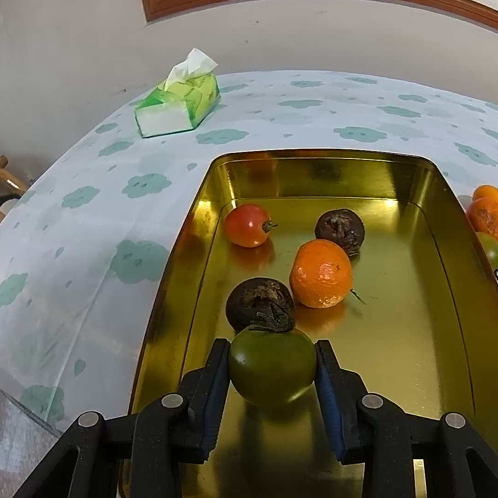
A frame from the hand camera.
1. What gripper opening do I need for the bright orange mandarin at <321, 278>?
3.5 centimeters
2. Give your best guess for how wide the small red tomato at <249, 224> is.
3.3 centimeters
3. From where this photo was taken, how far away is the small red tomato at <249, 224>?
19.1 centimeters
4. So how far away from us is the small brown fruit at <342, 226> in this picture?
18.5 centimeters
